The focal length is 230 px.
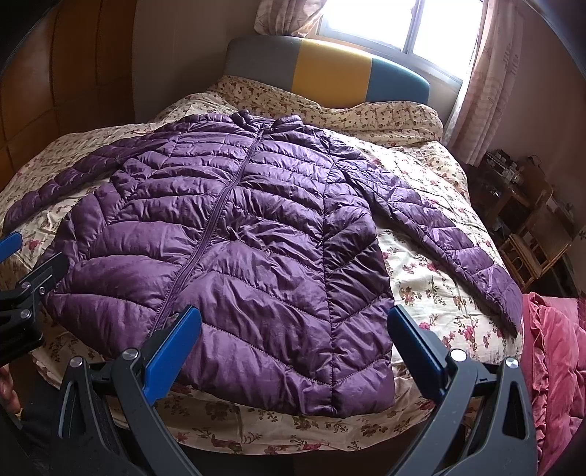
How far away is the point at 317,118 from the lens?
941 millimetres

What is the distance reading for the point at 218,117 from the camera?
0.46m

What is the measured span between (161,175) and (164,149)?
4.42 inches

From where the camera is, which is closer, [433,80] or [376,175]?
[376,175]

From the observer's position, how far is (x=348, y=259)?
0.24m

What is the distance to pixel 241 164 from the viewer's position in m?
0.38

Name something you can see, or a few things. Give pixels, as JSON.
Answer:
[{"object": "red quilt", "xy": [556, 359]}]

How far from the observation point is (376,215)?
352 millimetres

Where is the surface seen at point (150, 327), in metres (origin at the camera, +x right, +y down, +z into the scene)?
(-0.113, 0.065, 0.147)

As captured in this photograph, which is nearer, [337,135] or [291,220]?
[291,220]

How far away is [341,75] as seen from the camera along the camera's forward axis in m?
0.86

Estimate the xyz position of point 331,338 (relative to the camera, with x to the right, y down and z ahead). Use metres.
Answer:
(0.033, 0.077, 0.177)

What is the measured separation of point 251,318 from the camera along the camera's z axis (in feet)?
0.57

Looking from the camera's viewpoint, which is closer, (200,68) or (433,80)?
(433,80)

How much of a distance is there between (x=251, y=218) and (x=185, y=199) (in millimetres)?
88

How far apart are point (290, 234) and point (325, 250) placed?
0.04 m

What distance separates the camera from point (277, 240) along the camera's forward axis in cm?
25.8

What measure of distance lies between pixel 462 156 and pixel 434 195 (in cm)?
107.4
